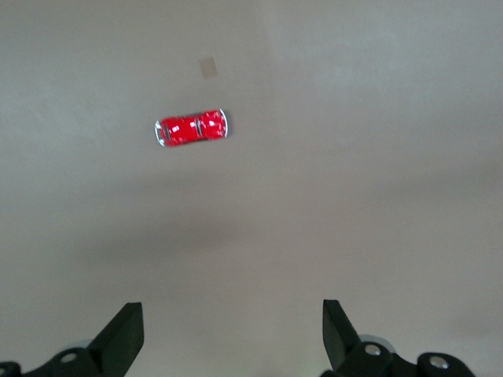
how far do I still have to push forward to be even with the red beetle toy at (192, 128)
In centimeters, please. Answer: 33.3 centimeters forward.
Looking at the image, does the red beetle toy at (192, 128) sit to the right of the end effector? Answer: No
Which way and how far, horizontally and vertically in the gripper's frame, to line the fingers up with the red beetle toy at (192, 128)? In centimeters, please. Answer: 8.8 centimeters left / 13.5 centimeters up.
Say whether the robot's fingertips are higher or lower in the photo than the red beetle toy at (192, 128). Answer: Lower.
